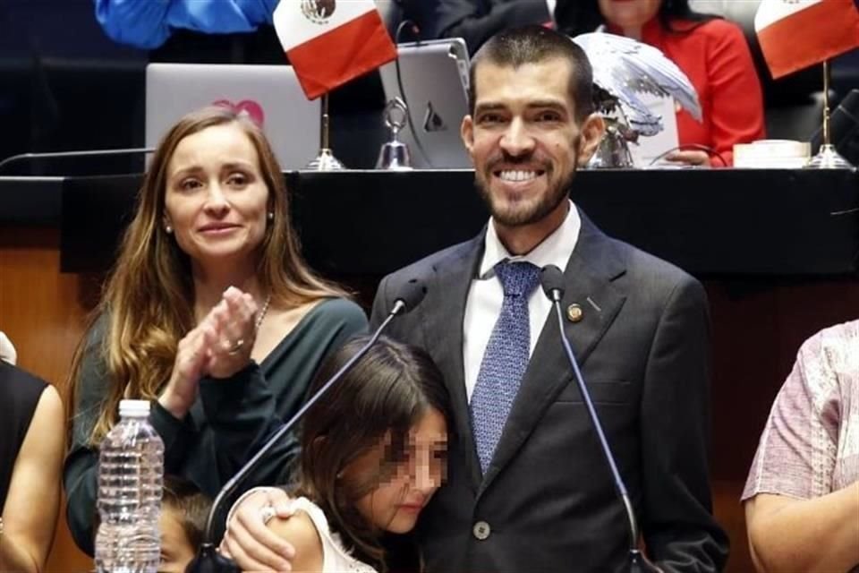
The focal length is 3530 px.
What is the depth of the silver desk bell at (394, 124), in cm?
724.6
